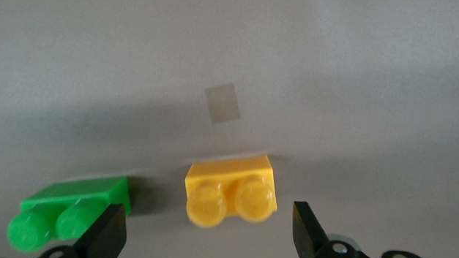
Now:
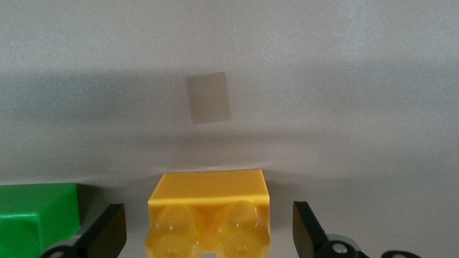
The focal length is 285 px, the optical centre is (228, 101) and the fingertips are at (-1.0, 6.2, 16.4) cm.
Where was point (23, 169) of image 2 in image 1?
[87, 167]
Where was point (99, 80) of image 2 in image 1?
[139, 97]
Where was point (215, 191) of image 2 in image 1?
[232, 169]
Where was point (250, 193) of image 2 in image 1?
[258, 168]
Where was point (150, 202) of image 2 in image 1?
[186, 180]
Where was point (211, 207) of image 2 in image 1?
[230, 181]
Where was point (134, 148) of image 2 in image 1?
[168, 147]
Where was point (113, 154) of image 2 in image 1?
[153, 151]
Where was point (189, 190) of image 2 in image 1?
[213, 171]
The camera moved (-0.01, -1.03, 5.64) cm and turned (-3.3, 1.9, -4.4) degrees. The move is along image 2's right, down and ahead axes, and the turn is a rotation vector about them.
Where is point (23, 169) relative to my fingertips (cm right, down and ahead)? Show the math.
Same point in image 1: (87, 167)
Lens distortion: small
Without the rotation = (87, 167) rotated by (3.3, -1.9, 4.4) degrees = (73, 140)
Parallax in x = 73 − 23 = 50 px
Pixels from centre = 73 − 228 = -155 px
Depth = (focal length × move right − pixels from centre × move ahead) / parallax = (285 × (-0.01) − (-155) × 5.64) / 50 = (-2.85 − (-874.2)) / 50 = 871.35 / 50 = 17.4 cm
Right of the camera ≈ -12.7 cm
Down from the camera ≈ 4.2 cm
From the fingertips = (right, down, depth) − fingertips = (-12.7, 4.2, 17.4) − (-1.0, 6.2, 16.4) = (-11.7, -2.0, 1.0) cm
Between the fingers? no
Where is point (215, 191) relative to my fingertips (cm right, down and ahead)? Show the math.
Same point in image 1: (232, 169)
Lens distortion: small
Without the rotation = (232, 169) rotated by (3.3, -1.9, 4.4) degrees = (218, 152)
Parallax in y = 152 − 191 = -39 px
Pixels from centre = 152 − 101 = 51 px
Depth = (focal length × move down − pixels from centre × move ahead) / parallax = (285 × (-1.03) − 51 × 5.64) / (-39) = (-293.55 − 287.64) / (-39) = -581.19 / (-39) = 14.9 cm
Right of the camera = (x − centre x) × depth / focal length = (215 − 228) × 14.9 / 285 = -0.7 cm
Down from the camera = (y − centre y) × depth / focal length = (191 − 101) × 14.9 / 285 = 4.7 cm
From the fingertips = (right, down, depth) − fingertips = (-0.7, 4.7, 14.9) − (-1.0, 6.2, 16.4) = (0.3, -1.5, -1.5) cm
Between the fingers? maybe
